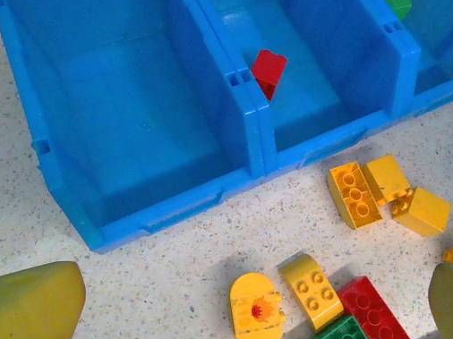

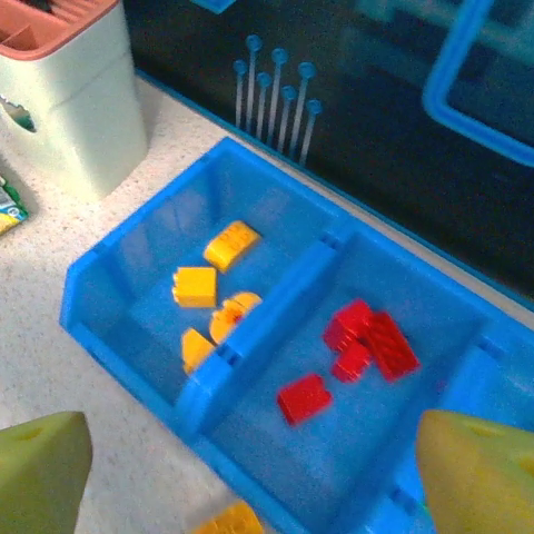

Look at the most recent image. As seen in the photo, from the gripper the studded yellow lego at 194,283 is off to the left.
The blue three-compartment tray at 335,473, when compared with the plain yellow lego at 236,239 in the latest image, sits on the right.
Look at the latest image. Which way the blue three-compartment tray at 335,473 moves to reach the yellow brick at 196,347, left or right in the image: left.
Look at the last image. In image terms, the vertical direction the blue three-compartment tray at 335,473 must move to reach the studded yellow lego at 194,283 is up.
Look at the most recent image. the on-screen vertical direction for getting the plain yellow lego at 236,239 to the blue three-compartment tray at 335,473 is down
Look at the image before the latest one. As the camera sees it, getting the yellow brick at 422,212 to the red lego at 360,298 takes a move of 6.8 centimeters left, 7.3 centimeters down and 2.5 centimeters back.
